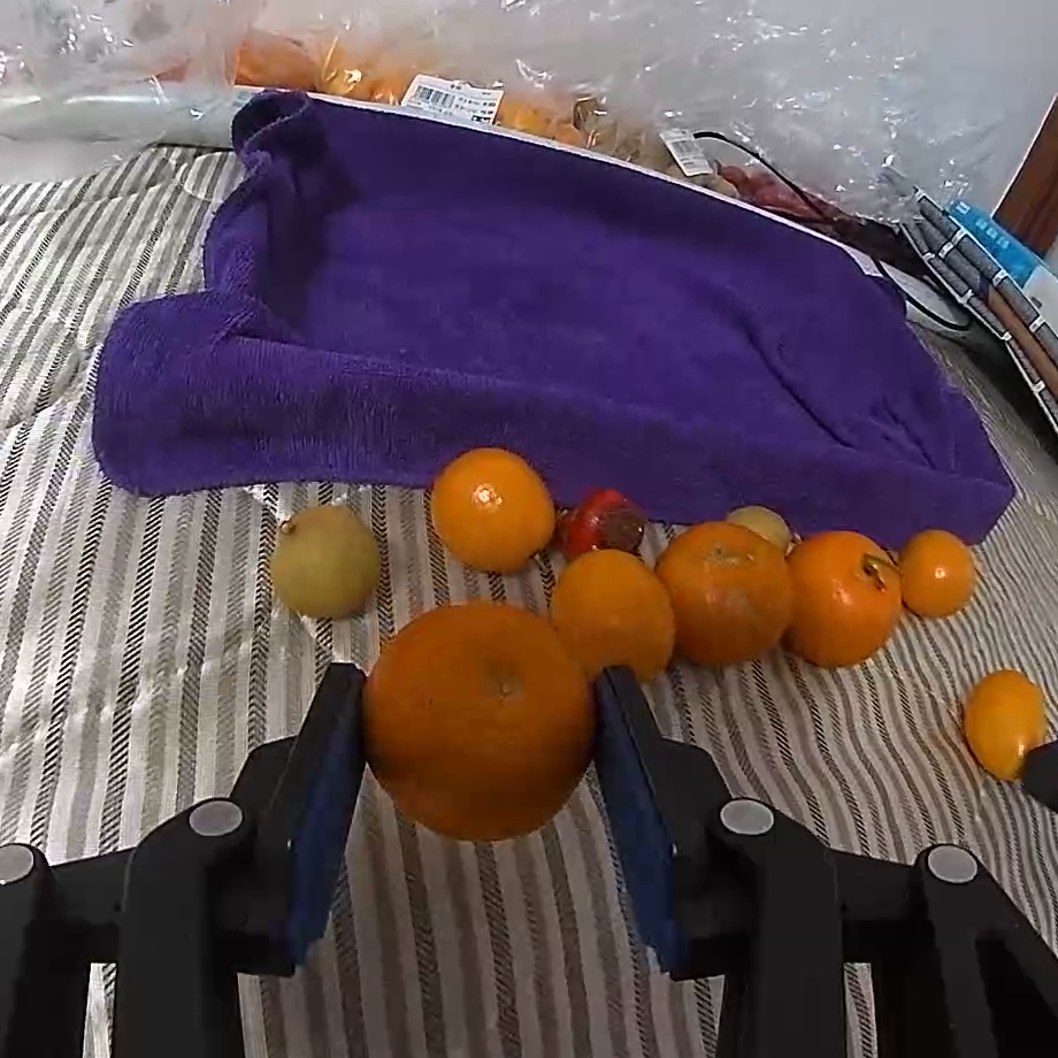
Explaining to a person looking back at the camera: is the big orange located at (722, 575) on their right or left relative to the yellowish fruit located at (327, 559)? left
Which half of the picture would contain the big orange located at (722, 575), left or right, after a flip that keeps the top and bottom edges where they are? left
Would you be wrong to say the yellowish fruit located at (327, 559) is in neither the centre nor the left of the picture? yes
